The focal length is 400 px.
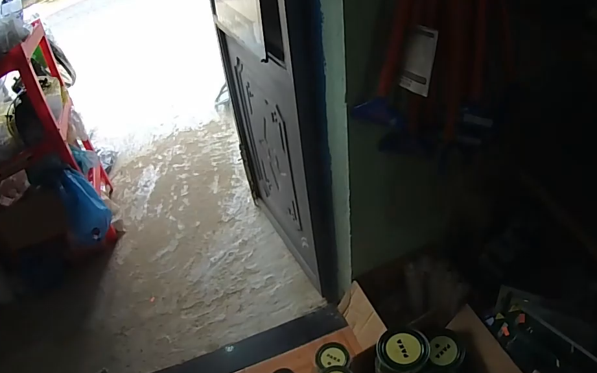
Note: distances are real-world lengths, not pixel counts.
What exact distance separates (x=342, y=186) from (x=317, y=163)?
0.09 meters

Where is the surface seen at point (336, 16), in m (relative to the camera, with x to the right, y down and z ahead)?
(0.056, -0.274, 0.597)

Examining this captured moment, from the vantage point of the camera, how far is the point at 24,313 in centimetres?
137.1

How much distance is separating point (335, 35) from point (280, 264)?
1.00 meters

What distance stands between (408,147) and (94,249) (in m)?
1.32

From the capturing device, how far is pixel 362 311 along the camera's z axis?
1021 millimetres

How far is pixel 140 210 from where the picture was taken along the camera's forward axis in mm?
1733

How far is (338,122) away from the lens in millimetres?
741

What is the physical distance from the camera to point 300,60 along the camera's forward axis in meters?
0.74

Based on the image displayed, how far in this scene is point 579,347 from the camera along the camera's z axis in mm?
682

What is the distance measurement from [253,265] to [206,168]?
2.194ft

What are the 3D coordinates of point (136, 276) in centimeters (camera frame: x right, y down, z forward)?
(-65.0, 34.7, 146.9)

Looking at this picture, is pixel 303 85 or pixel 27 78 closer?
pixel 303 85

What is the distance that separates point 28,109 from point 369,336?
130.6 centimetres

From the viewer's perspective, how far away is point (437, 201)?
0.96 meters

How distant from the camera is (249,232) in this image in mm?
1593

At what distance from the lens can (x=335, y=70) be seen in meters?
0.68

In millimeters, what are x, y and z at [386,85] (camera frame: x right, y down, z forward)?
(143, -169, 637)

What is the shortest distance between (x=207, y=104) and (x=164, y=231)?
3.457 ft
